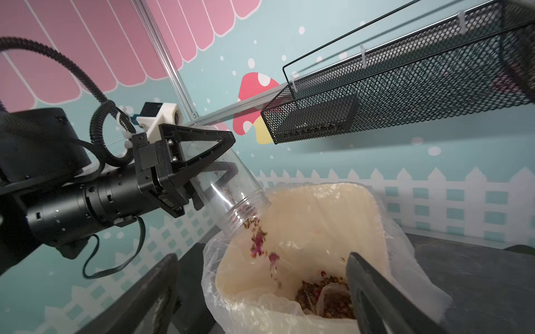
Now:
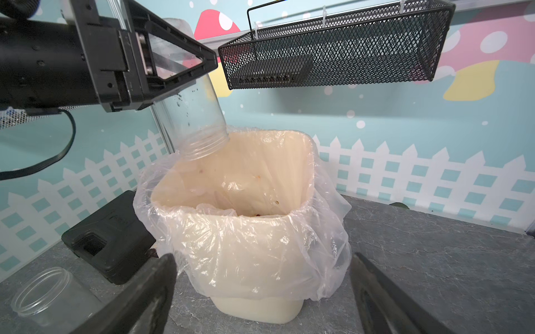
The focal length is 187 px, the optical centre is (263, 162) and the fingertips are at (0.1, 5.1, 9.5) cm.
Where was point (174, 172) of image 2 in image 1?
[233, 247]
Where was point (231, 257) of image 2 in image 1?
out of view
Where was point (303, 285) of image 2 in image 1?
out of view
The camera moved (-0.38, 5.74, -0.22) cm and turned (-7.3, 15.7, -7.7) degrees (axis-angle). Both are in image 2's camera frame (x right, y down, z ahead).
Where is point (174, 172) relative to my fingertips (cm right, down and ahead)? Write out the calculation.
Same point in image 1: (233, 247)
Lens distortion: small, but non-square pixels can throw off triangulation
Estimated depth ≈ 26.9 cm
Right of the camera = (x − centre x) × depth / focal length = (174 − 263) × 26.9 / 187 = -12.8 cm
Down from the camera = (y − centre y) × depth / focal length = (172 − 162) × 26.9 / 187 = 1.4 cm
Offset = (right, down, depth) − fingertips = (-12.8, 1.4, 26.9) − (0.1, 5.1, 9.5) = (-12.9, -3.7, 17.4) cm
Between the fingers? no
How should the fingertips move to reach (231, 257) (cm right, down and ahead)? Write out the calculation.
Same point in image 1: out of view, so can't triangulate
Estimated depth ≈ 17.7 cm
Right of the camera ≈ -3.0 cm
Down from the camera ≈ 8.5 cm
Offset = (right, down, depth) − fingertips = (-3.0, 8.5, 17.7) − (0.1, 5.1, 9.5) = (-3.1, 3.4, 8.2) cm
Between the fingers? no
